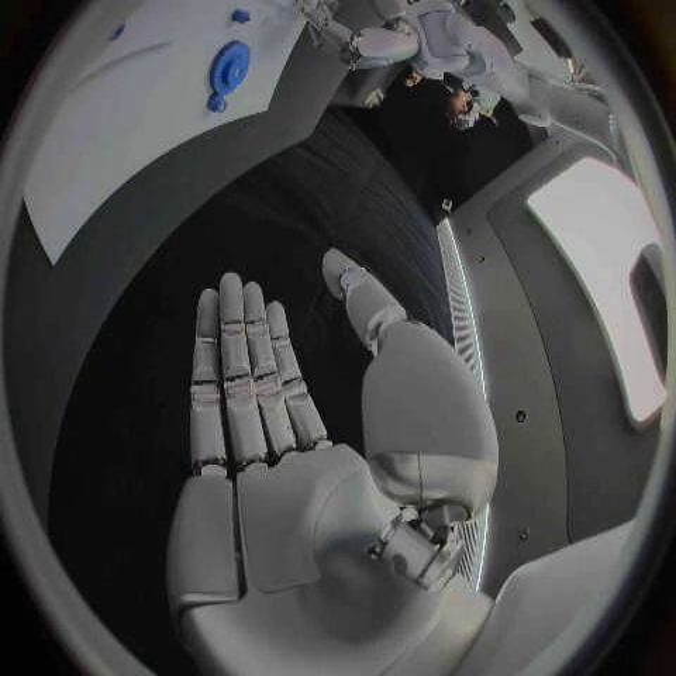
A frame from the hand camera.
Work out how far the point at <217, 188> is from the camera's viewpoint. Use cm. ~29.8 cm.
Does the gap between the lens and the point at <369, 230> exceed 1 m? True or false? True.
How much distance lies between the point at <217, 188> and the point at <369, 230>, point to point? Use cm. ~125.6 cm.
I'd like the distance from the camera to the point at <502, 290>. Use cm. ~191.1 cm.
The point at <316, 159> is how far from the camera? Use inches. ~45.4 in.
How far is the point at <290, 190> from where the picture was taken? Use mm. ~918 mm.
